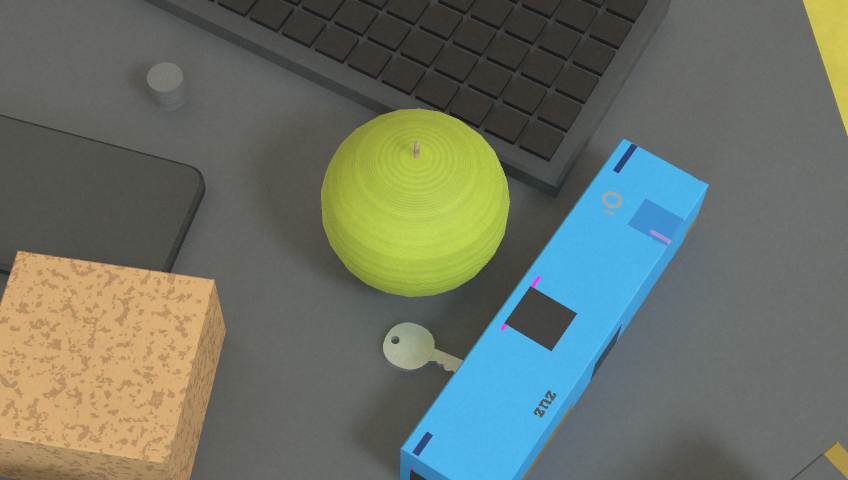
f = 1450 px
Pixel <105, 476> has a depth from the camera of 598 millimetres.
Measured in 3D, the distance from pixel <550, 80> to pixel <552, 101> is 12 millimetres.
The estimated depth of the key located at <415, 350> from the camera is 650 millimetres.
